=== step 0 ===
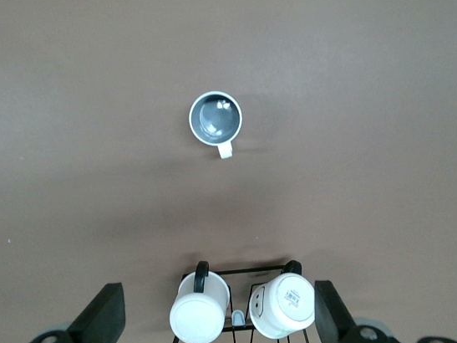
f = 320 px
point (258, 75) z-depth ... 0.58 meters
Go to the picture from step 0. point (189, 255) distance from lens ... 0.65 meters
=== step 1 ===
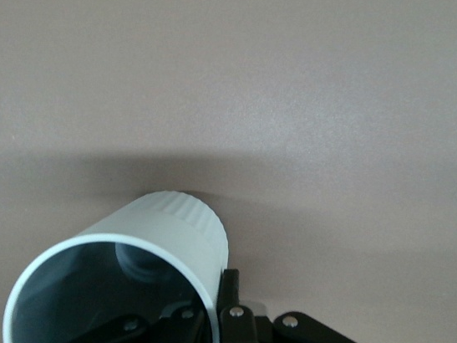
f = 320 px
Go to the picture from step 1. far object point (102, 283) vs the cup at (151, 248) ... point (102, 283)
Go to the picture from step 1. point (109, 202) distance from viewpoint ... 0.21 meters
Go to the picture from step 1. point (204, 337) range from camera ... 0.12 meters
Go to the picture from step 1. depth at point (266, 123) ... 0.21 meters
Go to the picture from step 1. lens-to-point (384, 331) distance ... 0.22 meters
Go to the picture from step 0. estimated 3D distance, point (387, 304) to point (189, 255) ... 0.42 meters
